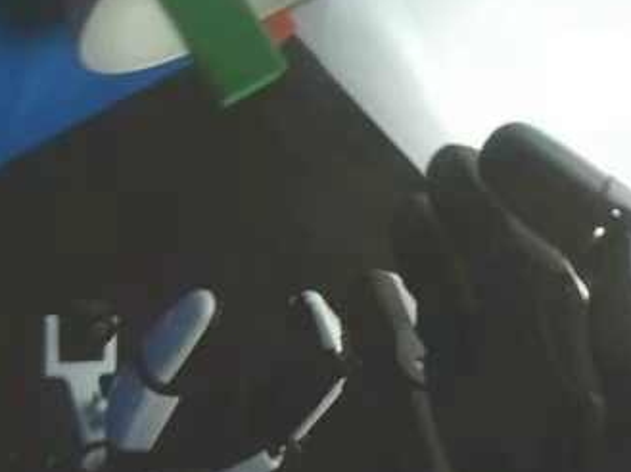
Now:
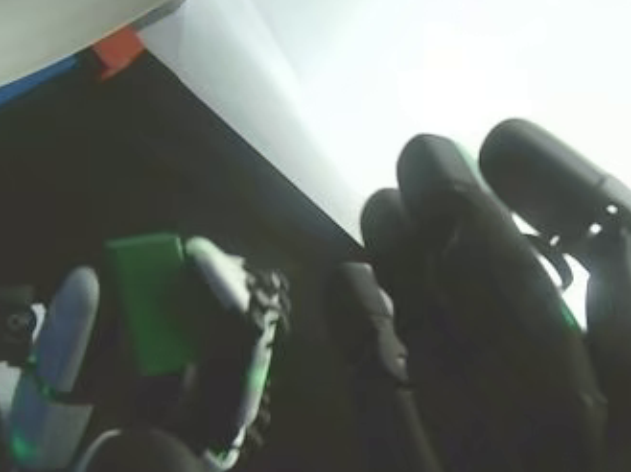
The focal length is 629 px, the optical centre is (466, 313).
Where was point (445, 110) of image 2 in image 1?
[583, 100]
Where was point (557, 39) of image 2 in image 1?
out of view
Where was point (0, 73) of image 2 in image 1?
[172, 48]
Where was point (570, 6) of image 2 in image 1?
out of view
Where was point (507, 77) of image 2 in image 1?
out of view
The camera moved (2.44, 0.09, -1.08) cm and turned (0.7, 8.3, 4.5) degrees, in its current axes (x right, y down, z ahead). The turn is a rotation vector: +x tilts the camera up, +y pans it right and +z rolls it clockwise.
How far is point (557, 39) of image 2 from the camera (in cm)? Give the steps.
Match in image 1: out of view, so can't triangulate
Estimated depth ~ 46.0 cm
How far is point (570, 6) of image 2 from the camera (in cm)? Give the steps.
Match in image 1: out of view, so can't triangulate
Estimated depth ~ 43.9 cm
